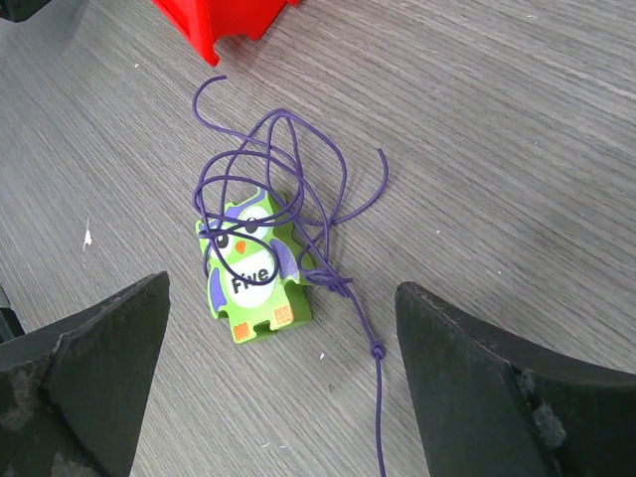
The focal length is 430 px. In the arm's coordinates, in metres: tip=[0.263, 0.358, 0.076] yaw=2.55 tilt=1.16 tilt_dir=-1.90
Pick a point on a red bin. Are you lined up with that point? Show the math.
Red bin: at (208, 20)
Spot straight below the gripper: (346, 298)
Gap right in the picture ≈ -0.047 m
Gap up in the picture ≈ 0.133 m
Picture right, in the arm's axes = (cos(yaw), sin(yaw)) = (cos(2.55), sin(2.55)) = (-0.830, 0.558)
Picture up, in the arm's axes = (-sin(yaw), cos(yaw)) = (-0.558, -0.830)
Move = gap right * picture right + gap up * picture up = -0.047 * (-0.830, 0.558) + 0.133 * (-0.558, -0.830) = (-0.035, -0.137) m
Target = tip + move = (0.263, 0.358) + (-0.035, -0.137) = (0.228, 0.221) m
Distance to move = sqrt((-0.035)^2 + (-0.137)^2) = 0.141 m
Lined up (within 0.02 m)? 0.141 >= 0.02, so no
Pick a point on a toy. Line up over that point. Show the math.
Toy: at (263, 308)
Spot straight below the gripper: (346, 298)
Gap right in the picture ≈ -0.035 m
Gap up in the picture ≈ -0.004 m
Picture right, in the arm's axes = (cos(yaw), sin(yaw)) = (cos(2.55), sin(2.55)) = (-0.830, 0.558)
Picture up, in the arm's axes = (-sin(yaw), cos(yaw)) = (-0.558, -0.830)
Move = gap right * picture right + gap up * picture up = -0.035 * (-0.830, 0.558) + (-0.004) * (-0.558, -0.830) = (0.031, -0.016) m
Target = tip + move = (0.263, 0.358) + (0.031, -0.016) = (0.294, 0.342) m
Distance to move = sqrt(0.031^2 + (-0.016)^2) = 0.035 m
Lined up before moving (within 0.02 m)? 0.035 >= 0.02, so no
